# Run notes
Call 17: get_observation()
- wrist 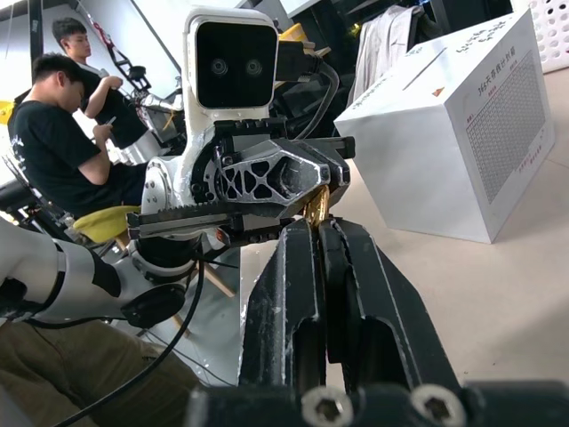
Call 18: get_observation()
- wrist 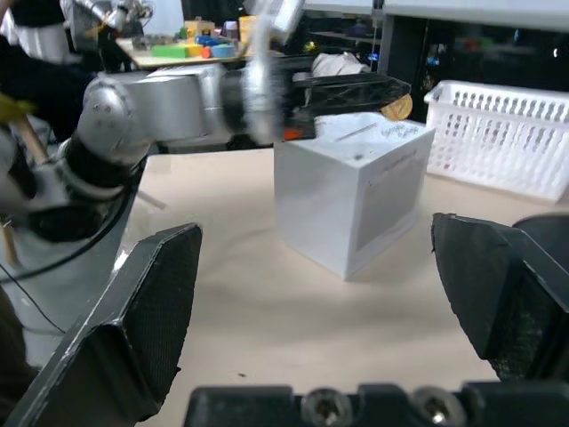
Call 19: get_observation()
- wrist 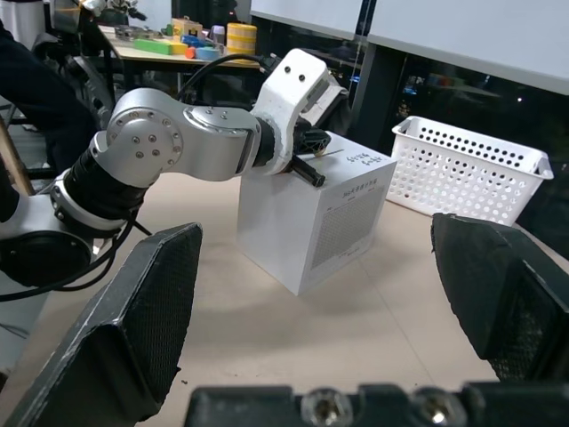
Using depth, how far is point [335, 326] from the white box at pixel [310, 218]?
12.5cm
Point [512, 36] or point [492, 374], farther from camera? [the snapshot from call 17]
point [512, 36]
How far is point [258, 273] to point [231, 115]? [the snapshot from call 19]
21.1cm
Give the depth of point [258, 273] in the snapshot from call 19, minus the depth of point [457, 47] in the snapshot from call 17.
11.6cm
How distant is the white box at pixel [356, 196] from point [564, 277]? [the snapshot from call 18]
27.2cm
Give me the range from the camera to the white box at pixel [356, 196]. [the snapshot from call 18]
33.2cm
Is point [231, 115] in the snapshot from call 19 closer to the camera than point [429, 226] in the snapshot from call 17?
yes
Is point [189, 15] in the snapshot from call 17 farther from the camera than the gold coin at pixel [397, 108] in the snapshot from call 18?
no
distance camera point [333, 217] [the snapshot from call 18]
36.4cm
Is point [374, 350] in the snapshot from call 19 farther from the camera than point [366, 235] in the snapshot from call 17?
yes
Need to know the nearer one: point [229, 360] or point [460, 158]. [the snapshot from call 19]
point [229, 360]
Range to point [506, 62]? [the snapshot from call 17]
28.0cm
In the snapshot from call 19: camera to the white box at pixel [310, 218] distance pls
35.0cm
